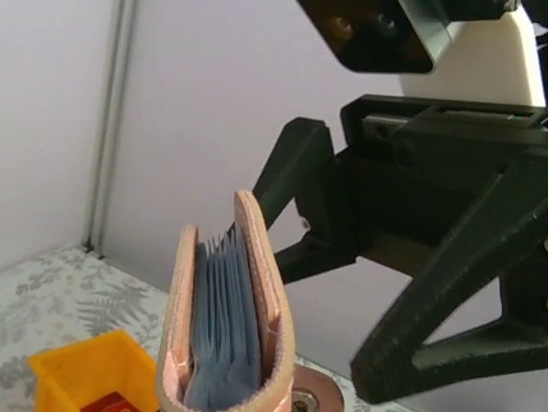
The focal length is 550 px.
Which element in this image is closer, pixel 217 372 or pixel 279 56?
pixel 217 372

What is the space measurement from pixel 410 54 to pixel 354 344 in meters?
0.734

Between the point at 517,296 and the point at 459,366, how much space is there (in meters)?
0.030

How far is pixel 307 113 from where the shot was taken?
31.56 inches

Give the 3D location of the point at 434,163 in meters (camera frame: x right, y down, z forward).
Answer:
(0.053, -0.014, 0.191)

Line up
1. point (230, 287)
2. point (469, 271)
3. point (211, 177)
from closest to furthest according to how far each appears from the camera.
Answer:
point (230, 287) < point (469, 271) < point (211, 177)

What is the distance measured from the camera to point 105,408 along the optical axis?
58.3 cm

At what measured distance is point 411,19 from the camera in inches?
6.55

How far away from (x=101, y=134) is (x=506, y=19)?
82.3cm

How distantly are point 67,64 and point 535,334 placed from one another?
767 millimetres

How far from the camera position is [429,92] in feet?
0.703

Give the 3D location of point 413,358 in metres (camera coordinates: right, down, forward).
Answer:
(0.037, 0.041, 0.151)

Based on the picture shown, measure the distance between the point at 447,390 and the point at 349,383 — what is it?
0.151 meters

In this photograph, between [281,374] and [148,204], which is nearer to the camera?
[281,374]

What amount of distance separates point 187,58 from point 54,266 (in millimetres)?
387

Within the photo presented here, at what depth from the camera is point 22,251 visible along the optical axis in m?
0.833

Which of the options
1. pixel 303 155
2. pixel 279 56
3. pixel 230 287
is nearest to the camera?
pixel 230 287

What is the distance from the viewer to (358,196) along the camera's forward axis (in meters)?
0.236

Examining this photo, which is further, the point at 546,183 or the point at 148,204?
the point at 148,204

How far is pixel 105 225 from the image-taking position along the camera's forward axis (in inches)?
38.37

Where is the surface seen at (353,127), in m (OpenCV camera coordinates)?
(0.032, -0.032, 0.233)

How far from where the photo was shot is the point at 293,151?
21.5cm

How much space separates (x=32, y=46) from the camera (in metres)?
0.719
